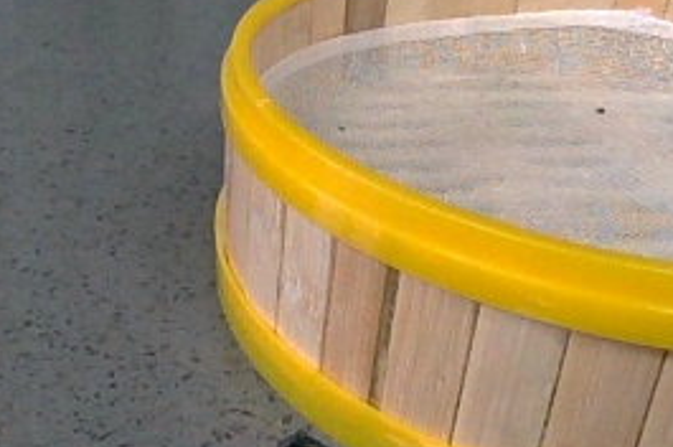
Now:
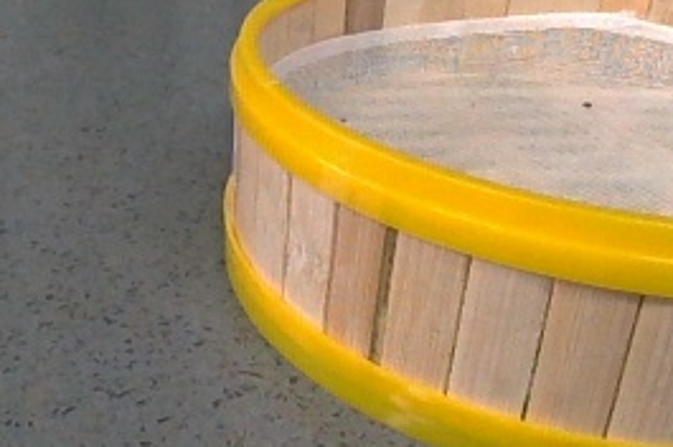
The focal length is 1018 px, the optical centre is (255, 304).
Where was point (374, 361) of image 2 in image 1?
[374, 405]
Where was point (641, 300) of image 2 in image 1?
[665, 356]
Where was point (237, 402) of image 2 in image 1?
[226, 445]
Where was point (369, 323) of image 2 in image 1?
[369, 365]
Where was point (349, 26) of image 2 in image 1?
[348, 25]
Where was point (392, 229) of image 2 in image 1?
[393, 269]
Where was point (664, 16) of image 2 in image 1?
out of view
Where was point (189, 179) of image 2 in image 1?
[179, 187]
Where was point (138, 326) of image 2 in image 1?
[122, 357]
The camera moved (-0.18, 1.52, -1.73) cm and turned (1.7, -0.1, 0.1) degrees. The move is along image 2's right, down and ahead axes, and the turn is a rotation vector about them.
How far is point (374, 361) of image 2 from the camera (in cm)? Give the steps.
Match in image 1: (374, 405)
Lens distortion: small
Corrected for the turn = (374, 405) rotated by (-1.7, 0.1, -0.1) degrees = (376, 435)
Disparity in y = 435 − 361 = 74 px
Pixels from centre = 435 − 304 = 131 px
Depth = (focal length × move down − pixels from centre × move ahead) / disparity = (1018 × 1.52 − 131 × (-1.73)) / 74 = (1547.36 − (-226.63)) / 74 = 1773.99 / 74 = 24.0 cm
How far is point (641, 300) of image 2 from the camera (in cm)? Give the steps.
Match in image 1: (665, 356)
Lens distortion: small
Corrected for the turn = (665, 356) rotated by (-1.7, 0.1, -0.1) degrees = (668, 386)
Disparity in y = 386 − 300 = 86 px
Pixels from centre = 386 − 304 = 82 px
Depth = (focal length × move down − pixels from centre × move ahead) / disparity = (1018 × 1.52 − 82 × (-1.73)) / 86 = (1547.36 − (-141.86)) / 86 = 1689.22 / 86 = 19.6 cm
